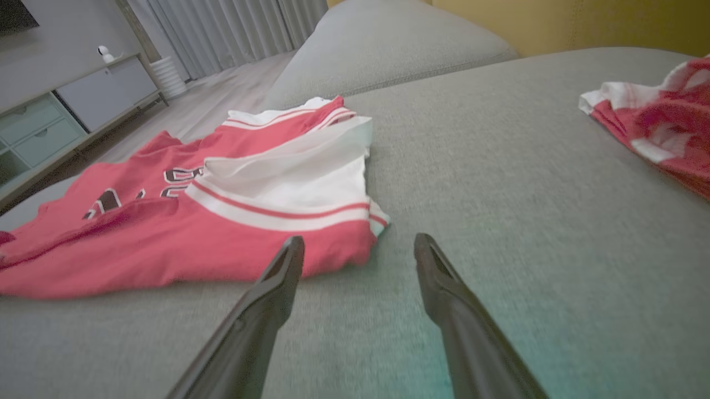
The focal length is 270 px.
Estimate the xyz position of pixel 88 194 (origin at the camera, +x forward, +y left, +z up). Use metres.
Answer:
(0.303, 0.306, 0.032)

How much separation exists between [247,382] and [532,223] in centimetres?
15.1

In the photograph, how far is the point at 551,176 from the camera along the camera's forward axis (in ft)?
0.544

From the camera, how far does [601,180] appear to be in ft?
0.510

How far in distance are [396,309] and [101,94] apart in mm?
2825

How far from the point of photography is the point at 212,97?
7.791 ft

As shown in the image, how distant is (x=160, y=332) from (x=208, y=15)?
158.02 inches

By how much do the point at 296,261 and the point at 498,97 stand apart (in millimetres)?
256

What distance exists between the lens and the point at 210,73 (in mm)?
3404

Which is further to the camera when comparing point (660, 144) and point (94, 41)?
point (94, 41)

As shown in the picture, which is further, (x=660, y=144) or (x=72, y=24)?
(x=72, y=24)

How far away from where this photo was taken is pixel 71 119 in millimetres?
1745

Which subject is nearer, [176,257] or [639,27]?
[176,257]

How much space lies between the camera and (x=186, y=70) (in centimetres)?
336.1

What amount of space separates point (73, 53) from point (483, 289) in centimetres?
330.1

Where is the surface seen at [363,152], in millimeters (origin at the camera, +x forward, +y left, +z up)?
(208, -6, 53)

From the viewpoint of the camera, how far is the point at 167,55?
3009 mm

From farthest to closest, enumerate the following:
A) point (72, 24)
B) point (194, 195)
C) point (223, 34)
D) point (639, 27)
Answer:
point (223, 34) > point (72, 24) > point (639, 27) > point (194, 195)

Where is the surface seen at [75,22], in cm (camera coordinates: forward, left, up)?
(206.5, 229.0, 163.0)

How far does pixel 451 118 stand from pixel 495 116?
3.5 centimetres

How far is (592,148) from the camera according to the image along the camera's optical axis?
0.577 ft

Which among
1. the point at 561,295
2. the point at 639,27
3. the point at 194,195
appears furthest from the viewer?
the point at 639,27

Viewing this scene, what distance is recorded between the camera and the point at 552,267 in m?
0.128
